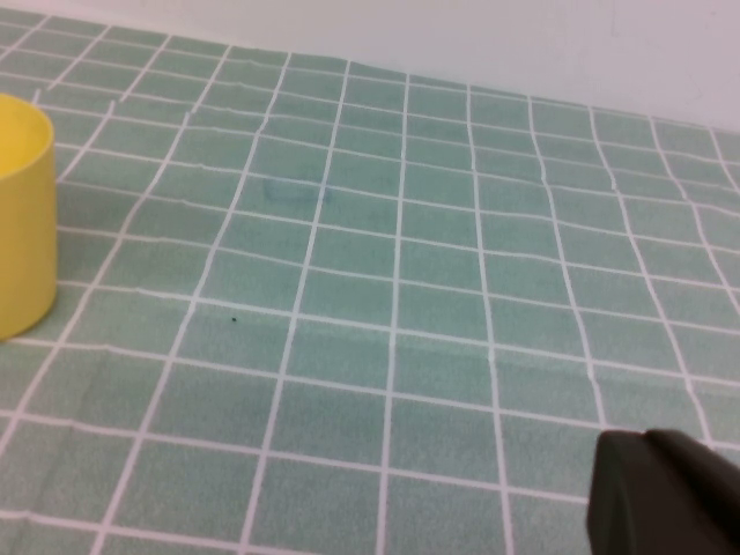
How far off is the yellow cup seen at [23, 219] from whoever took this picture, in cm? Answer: Its depth is about 26.8 cm.
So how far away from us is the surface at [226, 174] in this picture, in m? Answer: 0.427 m.
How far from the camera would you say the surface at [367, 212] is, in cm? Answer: About 41.8 cm.
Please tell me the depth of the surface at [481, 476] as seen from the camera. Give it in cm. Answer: The camera is 28.5 cm from the surface at [481, 476].
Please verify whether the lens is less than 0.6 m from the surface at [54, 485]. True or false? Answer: true
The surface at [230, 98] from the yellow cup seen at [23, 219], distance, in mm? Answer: 259 mm
